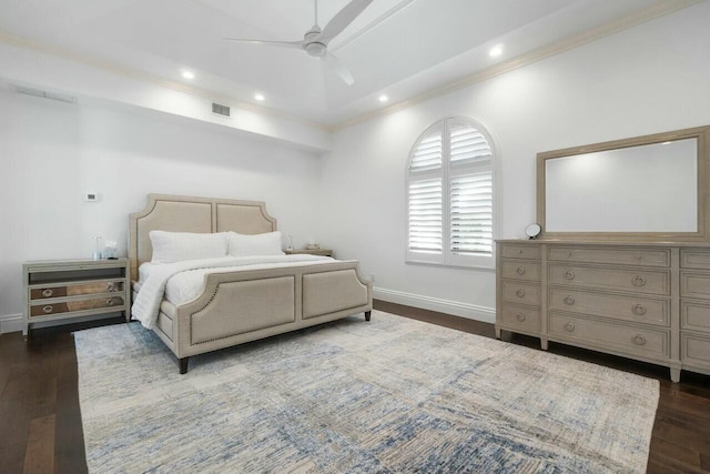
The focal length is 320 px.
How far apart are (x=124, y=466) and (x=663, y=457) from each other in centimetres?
255

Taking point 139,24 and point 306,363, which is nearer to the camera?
point 306,363

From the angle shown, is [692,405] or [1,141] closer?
[692,405]

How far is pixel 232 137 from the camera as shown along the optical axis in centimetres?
505

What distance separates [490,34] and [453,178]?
5.18ft

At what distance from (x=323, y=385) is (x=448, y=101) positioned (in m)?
3.73

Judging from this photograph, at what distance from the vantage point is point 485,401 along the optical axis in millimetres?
2027

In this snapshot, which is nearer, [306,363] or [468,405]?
[468,405]

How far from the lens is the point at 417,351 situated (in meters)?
2.87

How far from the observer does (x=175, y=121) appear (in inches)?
173

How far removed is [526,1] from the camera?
9.07 feet

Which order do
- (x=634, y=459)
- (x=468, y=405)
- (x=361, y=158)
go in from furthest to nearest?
(x=361, y=158), (x=468, y=405), (x=634, y=459)

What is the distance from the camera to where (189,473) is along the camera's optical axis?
141 cm

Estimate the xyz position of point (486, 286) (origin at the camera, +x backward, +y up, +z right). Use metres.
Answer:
(-3.82, -0.60, 1.58)

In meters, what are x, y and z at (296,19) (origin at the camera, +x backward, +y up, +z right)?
(-3.37, 2.31, -0.62)

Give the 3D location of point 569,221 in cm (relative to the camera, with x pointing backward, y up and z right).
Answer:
(-318, 16, 215)

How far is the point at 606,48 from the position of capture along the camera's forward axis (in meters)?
2.98

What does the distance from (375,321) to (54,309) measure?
3447 millimetres

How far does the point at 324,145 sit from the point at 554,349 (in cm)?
460

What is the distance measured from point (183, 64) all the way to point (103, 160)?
161cm

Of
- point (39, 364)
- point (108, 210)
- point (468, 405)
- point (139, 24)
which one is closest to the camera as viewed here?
point (468, 405)

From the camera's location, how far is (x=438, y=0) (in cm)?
303

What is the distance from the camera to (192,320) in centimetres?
247
